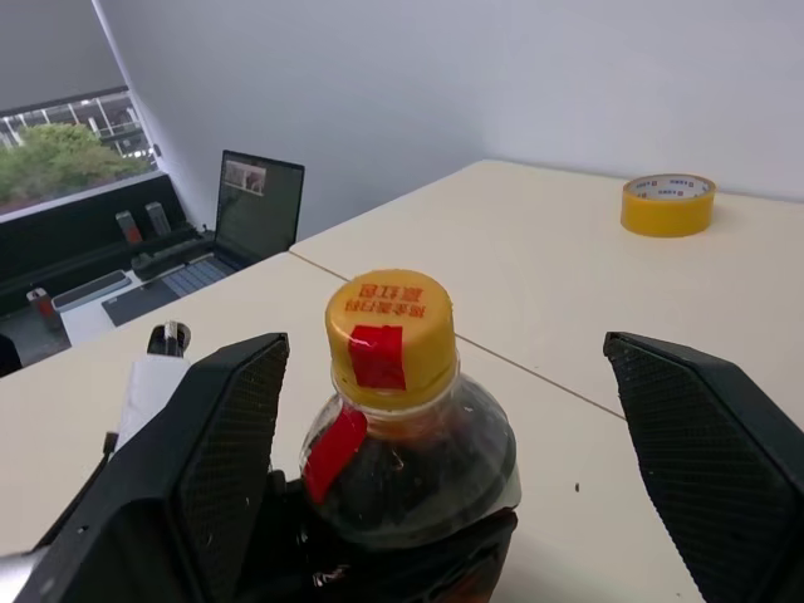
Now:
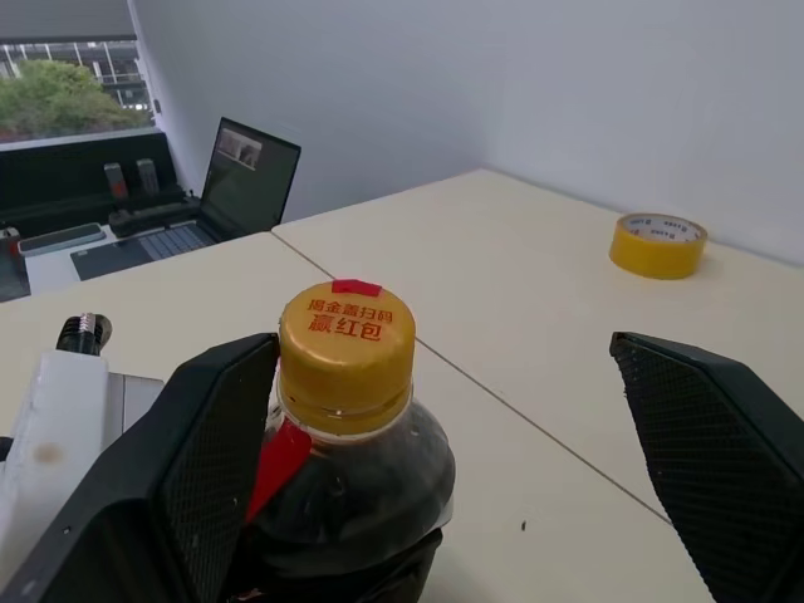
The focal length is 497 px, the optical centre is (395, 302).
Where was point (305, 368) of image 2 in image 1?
moved
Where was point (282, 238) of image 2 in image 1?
[300, 255]
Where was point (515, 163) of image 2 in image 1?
[514, 148]
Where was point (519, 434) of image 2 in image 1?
[562, 403]
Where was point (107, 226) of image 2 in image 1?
[131, 272]
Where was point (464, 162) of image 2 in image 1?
[463, 155]
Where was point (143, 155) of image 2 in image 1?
[151, 199]
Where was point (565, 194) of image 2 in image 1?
[568, 169]
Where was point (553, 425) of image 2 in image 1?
[594, 390]
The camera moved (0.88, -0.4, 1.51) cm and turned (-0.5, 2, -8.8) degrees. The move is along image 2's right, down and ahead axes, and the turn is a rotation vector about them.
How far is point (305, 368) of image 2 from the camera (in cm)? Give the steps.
In image 1: it moved, so can't triangulate
Depth ≈ 9.1 cm
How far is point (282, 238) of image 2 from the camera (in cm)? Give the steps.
In image 1: (300, 255)
Lens distortion: small
With the camera's turn undone = (300, 255) rotated by (0.5, -2, 8.8) degrees = (291, 235)
Parallax in x = 291 − 282 = 9 px, too small to triangulate
Depth ≈ 56.3 cm
